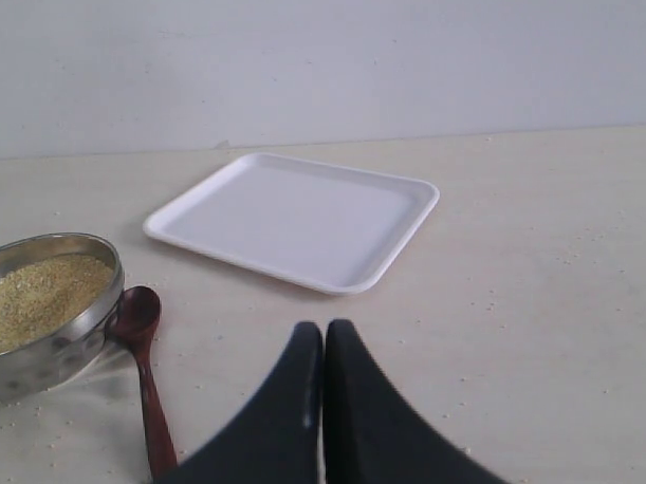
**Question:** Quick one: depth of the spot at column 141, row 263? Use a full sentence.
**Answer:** The estimated depth of the spot at column 141, row 263 from the camera is 49.5 centimetres.

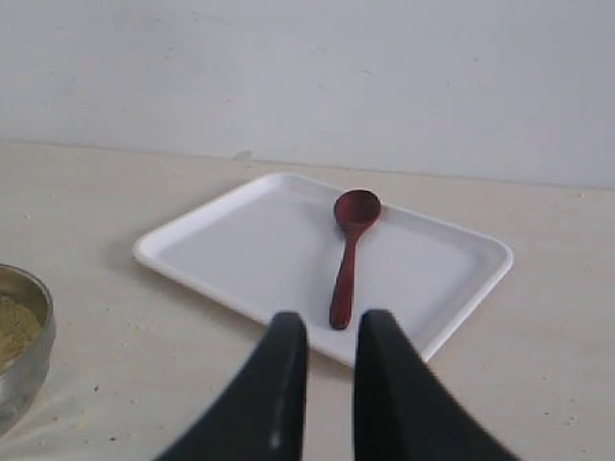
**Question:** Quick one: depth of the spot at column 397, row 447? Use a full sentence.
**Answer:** The estimated depth of the spot at column 397, row 447 from the camera is 8.1 centimetres.

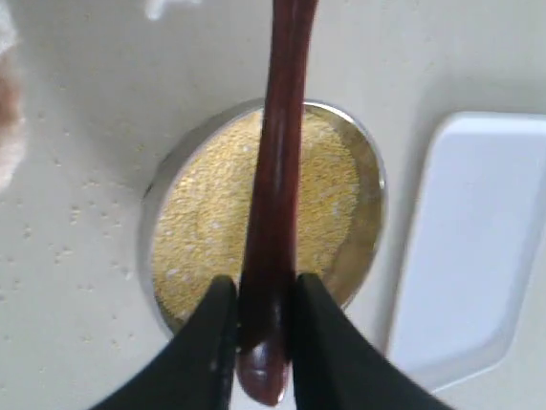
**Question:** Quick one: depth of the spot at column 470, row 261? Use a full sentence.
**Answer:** The estimated depth of the spot at column 470, row 261 from the camera is 44.5 centimetres.

